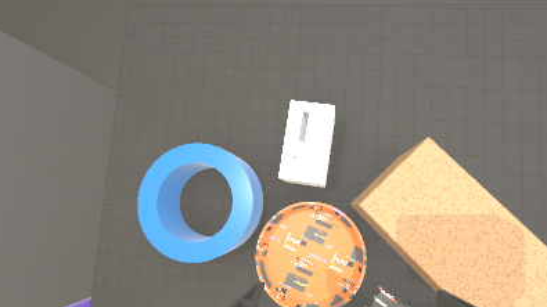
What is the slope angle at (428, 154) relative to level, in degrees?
around 0 degrees
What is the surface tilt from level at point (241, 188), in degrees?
around 1 degree
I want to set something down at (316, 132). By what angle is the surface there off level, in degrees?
around 0 degrees
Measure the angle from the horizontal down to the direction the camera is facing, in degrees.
around 76 degrees
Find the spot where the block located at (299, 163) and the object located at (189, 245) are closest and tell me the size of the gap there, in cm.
around 2.9 cm
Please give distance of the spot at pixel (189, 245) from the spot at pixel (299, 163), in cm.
around 13.1 cm
